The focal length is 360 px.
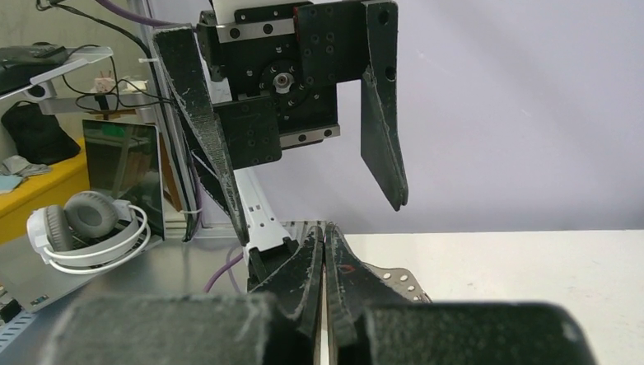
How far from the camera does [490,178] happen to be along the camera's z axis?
727 millimetres

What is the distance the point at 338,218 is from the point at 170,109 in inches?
16.13

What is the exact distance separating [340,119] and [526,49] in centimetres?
34.9

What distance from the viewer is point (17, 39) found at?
2332mm

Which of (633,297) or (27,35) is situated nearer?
(633,297)

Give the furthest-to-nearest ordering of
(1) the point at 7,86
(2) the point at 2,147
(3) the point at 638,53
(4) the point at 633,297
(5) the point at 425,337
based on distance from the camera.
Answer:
(2) the point at 2,147 → (3) the point at 638,53 → (4) the point at 633,297 → (1) the point at 7,86 → (5) the point at 425,337

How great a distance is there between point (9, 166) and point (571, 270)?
293.2 centimetres

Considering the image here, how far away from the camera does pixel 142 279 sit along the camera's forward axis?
65.4cm

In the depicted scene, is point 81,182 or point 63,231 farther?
point 81,182

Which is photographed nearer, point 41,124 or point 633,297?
point 633,297

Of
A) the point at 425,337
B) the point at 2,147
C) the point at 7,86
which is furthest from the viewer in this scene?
the point at 2,147

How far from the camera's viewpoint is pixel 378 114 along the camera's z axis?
216 mm

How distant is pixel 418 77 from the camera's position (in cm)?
65.0

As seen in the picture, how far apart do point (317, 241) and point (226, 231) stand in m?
0.691

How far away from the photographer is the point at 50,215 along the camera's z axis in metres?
0.673

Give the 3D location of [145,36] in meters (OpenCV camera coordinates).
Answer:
(-0.320, -0.264, 0.651)

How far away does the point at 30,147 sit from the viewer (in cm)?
235.5

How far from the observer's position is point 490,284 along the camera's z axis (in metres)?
0.584

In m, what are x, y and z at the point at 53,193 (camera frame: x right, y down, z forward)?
(-1.622, 0.065, 2.159)

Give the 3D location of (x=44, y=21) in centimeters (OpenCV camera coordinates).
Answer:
(-178.5, -103.9, 232.6)

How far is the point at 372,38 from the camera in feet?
0.690

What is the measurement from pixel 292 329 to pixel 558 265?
72.5cm

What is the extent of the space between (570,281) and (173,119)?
2.543 ft
